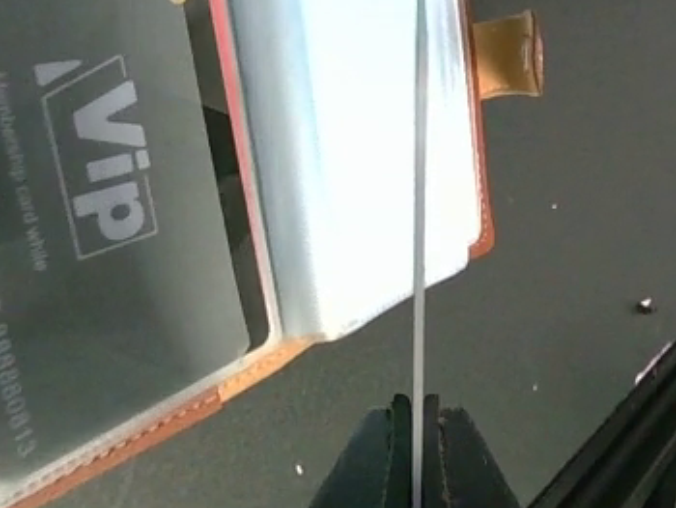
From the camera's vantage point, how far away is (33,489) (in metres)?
0.12

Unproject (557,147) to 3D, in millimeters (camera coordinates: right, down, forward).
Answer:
(75, -36, 254)

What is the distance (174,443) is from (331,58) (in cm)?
8.1

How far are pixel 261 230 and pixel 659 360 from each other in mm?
260

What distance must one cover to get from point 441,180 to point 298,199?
0.165 ft

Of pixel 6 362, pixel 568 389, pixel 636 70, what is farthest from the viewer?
pixel 636 70

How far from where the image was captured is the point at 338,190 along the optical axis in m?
0.16

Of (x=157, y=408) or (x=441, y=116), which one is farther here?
(x=441, y=116)

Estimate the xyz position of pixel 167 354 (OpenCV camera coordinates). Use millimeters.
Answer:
(-29, 17, 136)

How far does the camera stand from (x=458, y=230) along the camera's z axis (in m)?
0.20

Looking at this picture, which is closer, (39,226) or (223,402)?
(39,226)

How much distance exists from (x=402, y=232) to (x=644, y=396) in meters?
0.20

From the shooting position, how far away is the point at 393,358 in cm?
19.5

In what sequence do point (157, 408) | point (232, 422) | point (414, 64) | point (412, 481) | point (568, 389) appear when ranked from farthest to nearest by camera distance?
point (568, 389) → point (414, 64) → point (232, 422) → point (157, 408) → point (412, 481)

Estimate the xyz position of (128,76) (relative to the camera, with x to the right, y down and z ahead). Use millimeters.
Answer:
(-34, -29, 125)

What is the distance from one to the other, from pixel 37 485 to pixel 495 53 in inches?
5.97

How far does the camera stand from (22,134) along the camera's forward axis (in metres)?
0.11

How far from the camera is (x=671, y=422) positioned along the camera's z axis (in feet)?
1.14

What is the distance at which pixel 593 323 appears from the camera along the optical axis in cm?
28.5

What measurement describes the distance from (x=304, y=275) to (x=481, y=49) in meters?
0.09

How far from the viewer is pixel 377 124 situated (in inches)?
6.73

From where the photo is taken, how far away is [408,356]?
0.20 meters

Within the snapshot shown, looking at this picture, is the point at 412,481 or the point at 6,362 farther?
the point at 6,362
